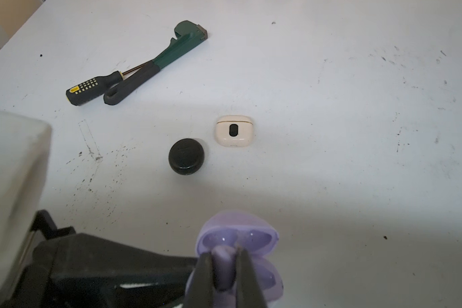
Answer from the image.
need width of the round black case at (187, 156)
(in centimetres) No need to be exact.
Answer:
about 5 centimetres
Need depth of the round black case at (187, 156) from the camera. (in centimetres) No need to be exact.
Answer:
about 30 centimetres
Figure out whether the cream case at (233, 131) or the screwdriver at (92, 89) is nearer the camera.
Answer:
the cream case
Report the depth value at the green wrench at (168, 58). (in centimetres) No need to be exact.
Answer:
about 42 centimetres
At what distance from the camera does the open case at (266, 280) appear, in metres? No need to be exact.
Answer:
about 0.11 metres
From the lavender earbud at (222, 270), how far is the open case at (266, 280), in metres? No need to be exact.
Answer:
about 0.04 metres
